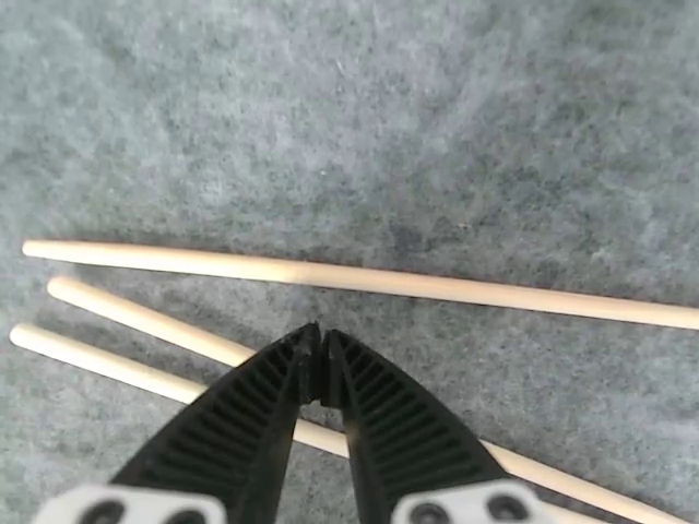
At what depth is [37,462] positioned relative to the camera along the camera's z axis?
0.434 ft

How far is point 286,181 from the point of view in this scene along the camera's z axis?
0.12 meters

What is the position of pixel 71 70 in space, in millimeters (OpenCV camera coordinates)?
(-65, -43, 112)

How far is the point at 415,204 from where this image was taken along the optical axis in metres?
0.12

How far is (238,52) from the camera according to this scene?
0.11 m

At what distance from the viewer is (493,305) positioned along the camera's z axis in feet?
0.42

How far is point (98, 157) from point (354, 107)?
0.06m

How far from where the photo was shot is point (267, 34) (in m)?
0.11

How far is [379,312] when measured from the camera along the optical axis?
0.13 meters

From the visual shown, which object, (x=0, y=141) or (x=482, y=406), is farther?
(x=482, y=406)

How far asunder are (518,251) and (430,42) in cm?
5.5

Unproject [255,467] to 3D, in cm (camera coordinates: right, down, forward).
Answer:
(-1.7, 3.4, 8.1)

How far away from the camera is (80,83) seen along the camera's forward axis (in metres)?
0.11

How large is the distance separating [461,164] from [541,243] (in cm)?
2.9

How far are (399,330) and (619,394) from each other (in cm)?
6.5

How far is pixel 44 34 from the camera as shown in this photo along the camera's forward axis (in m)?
0.11

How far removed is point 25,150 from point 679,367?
175 mm

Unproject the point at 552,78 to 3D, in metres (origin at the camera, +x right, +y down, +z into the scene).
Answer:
(0.045, -0.043, 0.116)

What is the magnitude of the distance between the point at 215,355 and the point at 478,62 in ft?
0.31
